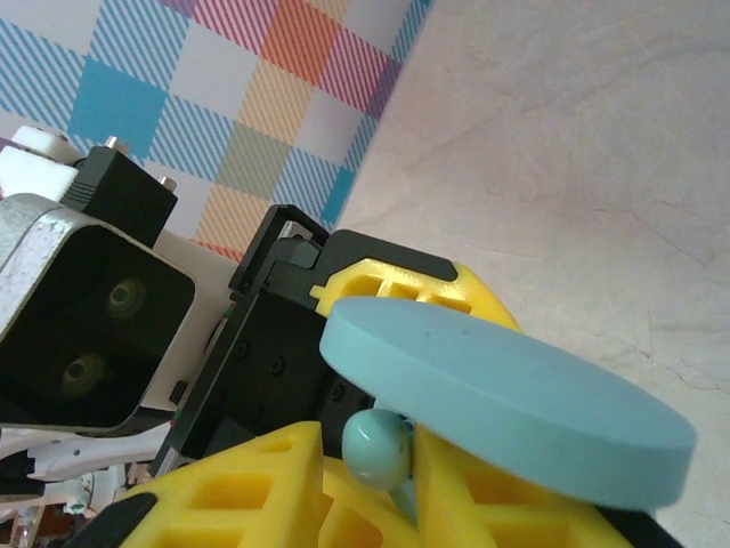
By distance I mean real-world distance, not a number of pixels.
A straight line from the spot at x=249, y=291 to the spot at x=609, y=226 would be 296 mm long.
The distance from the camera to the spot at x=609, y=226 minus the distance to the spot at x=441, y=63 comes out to -198 mm.
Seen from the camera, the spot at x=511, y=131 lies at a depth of 424 mm.
